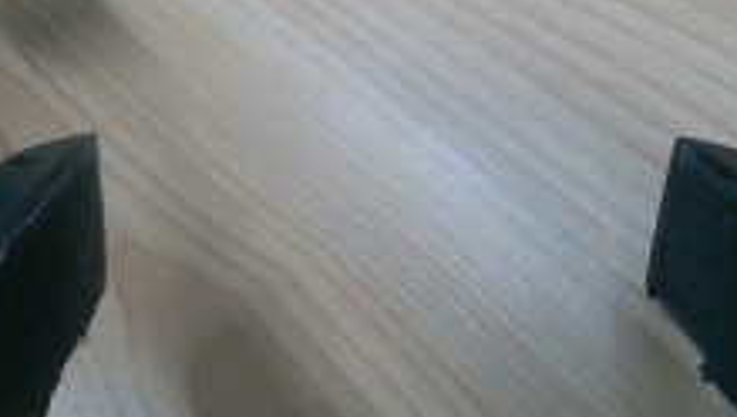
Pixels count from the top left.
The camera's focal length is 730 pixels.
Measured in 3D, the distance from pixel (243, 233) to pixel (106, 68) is 2in.
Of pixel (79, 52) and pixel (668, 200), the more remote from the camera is pixel (79, 52).
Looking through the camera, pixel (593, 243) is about 5in away.
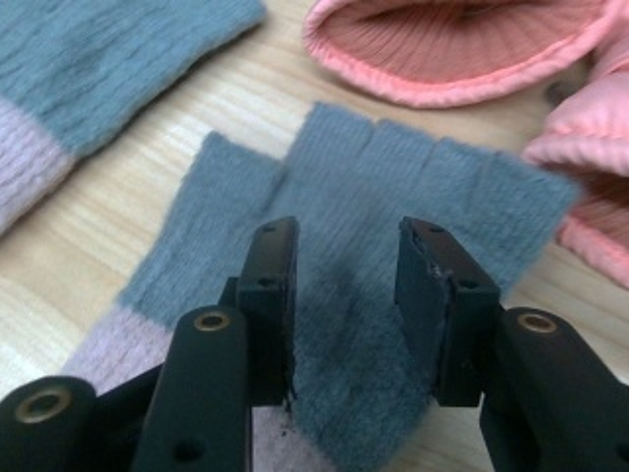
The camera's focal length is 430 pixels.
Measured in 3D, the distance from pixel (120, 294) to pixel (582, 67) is 7in.
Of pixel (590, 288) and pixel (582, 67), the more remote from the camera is pixel (582, 67).
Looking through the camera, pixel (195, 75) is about 7in away.
